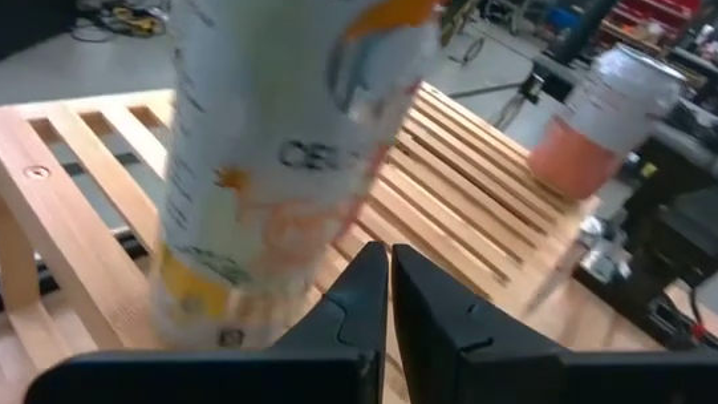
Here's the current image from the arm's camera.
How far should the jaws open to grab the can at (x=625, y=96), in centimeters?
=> 6.4 cm
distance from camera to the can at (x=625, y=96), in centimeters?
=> 31.4 cm
